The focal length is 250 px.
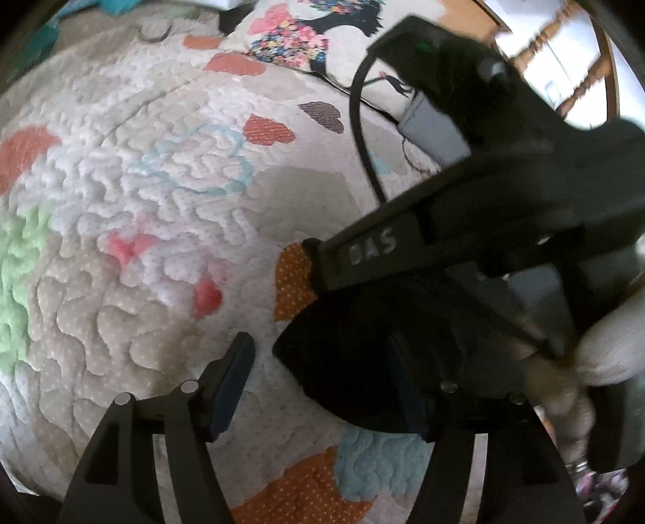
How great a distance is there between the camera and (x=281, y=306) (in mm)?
138

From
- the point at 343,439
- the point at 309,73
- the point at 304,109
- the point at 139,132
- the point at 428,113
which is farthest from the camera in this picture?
the point at 428,113

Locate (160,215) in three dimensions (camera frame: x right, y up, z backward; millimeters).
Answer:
(-96, 34, -123)

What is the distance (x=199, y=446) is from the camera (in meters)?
0.048

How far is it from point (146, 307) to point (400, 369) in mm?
119

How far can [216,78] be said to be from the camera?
21.9 cm

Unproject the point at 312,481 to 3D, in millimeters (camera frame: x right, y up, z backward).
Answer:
(-4, -111, -96)

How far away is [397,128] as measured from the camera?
1.314 feet

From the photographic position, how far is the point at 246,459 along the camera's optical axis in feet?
0.287

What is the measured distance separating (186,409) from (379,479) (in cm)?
12.9

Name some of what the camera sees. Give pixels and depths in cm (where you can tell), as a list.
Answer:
- black pants [355, 355]: 13.4 cm
- printed pillow [315, 35]
- wooden chair [587, 82]
- quilt [153, 250]: 11.1 cm

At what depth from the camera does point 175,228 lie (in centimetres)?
12.5

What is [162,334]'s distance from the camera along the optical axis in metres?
0.096

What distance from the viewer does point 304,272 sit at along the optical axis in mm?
160

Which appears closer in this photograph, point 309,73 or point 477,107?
point 477,107

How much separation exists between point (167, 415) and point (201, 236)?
0.103 meters

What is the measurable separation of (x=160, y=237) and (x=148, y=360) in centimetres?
6.8

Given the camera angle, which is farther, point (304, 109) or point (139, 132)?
point (304, 109)
